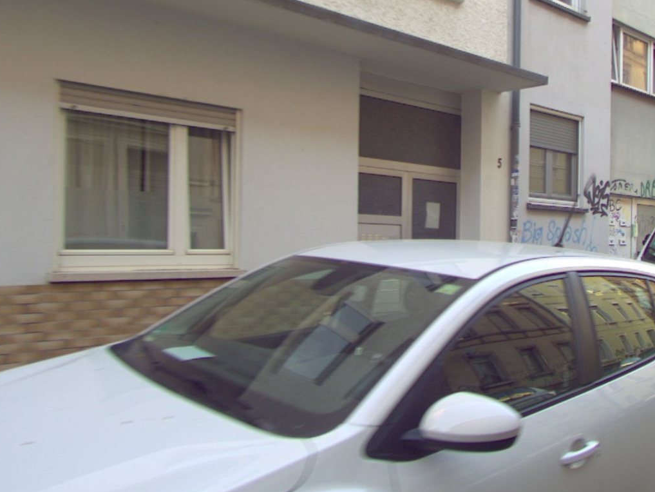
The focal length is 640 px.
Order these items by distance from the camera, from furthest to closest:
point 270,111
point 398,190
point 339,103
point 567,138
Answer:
point 567,138 > point 398,190 > point 339,103 > point 270,111

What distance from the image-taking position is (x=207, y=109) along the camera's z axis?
5.58m

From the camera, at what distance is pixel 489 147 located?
765 centimetres

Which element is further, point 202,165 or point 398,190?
point 398,190

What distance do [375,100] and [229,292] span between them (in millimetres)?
4704

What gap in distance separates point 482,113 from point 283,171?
2911 millimetres

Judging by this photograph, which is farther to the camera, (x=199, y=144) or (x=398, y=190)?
(x=398, y=190)

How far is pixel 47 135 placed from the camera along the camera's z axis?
4.87 meters

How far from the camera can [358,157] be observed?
21.7 feet

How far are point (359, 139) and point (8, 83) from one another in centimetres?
315

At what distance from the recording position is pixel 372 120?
23.0 ft

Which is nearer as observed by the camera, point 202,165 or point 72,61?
point 72,61

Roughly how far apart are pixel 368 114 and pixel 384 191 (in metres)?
0.83

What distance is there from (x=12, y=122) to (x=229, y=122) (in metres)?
1.69

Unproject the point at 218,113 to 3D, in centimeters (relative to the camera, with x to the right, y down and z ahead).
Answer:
(-93, -110, 565)

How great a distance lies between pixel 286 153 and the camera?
6.03 m

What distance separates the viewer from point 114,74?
510 centimetres

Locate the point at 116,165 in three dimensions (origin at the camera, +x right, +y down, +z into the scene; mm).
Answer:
(-1742, -651, 5523)

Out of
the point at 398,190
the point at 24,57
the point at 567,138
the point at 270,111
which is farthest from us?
the point at 567,138

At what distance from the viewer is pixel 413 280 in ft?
7.77

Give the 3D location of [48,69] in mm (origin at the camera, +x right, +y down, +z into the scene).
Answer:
(-2017, -1241, 4863)

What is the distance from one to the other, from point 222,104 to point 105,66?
3.25 feet

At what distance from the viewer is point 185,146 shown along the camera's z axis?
5.55m
